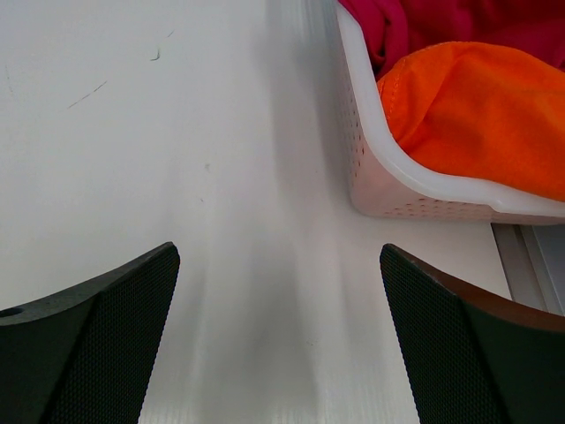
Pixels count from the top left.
(1) Compared with the orange tee located at (477, 106), is the spot at (303, 166) closer to the camera?
Solution: nope
(2) i need the depth for the white tub located at (371, 177)
Reply in plain English.
Solution: The estimated depth of the white tub located at (371, 177) from the camera is 20.6 cm.
(3) Depth reading at the spot at (93, 324)? Reply in plain English.
Solution: Measured from the camera, the spot at (93, 324) is 8.6 cm away.
